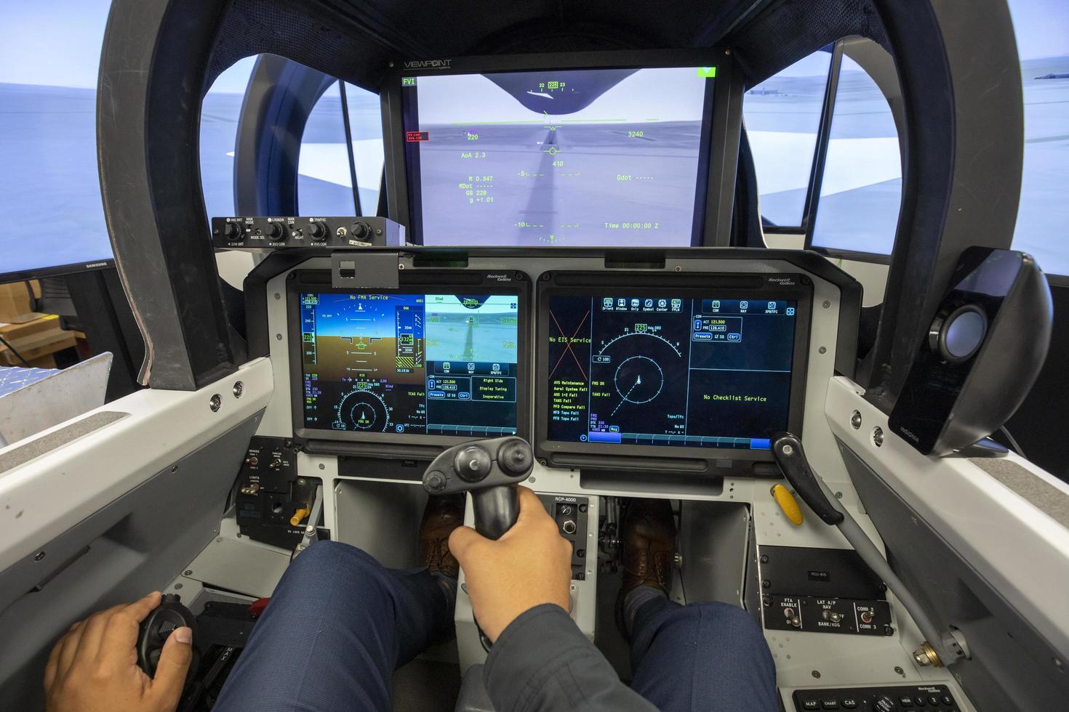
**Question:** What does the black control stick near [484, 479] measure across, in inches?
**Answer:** 3.4 in

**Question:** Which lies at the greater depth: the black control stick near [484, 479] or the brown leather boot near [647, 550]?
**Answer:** the brown leather boot

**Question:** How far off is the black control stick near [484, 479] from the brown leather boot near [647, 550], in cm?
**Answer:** 45.0 cm

